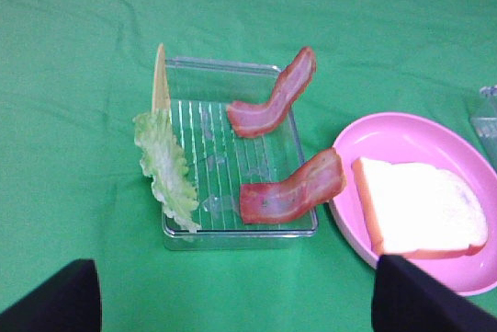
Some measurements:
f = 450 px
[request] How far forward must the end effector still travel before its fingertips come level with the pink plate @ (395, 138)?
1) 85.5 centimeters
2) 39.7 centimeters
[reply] 2
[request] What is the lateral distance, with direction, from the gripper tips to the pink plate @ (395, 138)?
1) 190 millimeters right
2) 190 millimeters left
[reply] 1
